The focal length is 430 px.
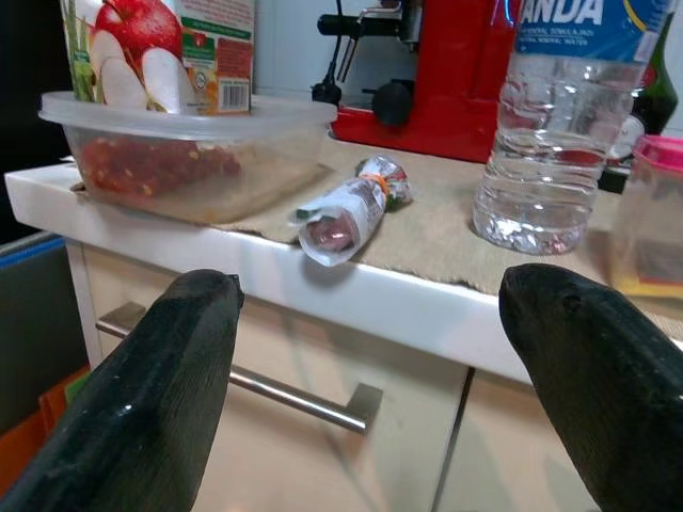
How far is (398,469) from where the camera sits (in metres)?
0.248

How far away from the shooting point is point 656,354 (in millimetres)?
61

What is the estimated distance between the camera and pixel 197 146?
0.702 ft

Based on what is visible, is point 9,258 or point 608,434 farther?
point 9,258

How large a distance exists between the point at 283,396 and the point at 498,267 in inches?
5.45

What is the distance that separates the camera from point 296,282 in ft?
0.706

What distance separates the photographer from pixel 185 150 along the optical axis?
213 millimetres

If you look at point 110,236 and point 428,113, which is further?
point 428,113

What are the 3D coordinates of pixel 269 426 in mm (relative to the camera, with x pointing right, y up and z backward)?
(-46, -115, -278)

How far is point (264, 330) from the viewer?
25.0 cm

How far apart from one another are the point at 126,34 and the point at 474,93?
377 mm

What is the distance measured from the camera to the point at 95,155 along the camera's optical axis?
0.734ft

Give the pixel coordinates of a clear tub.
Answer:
(181, 144)

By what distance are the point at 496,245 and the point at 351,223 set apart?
84mm

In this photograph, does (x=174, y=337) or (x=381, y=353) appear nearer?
(x=174, y=337)

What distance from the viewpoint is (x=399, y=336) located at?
201mm

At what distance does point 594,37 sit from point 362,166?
14.1 centimetres

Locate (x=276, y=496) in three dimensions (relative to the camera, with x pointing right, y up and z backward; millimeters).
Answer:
(-44, -175, -302)
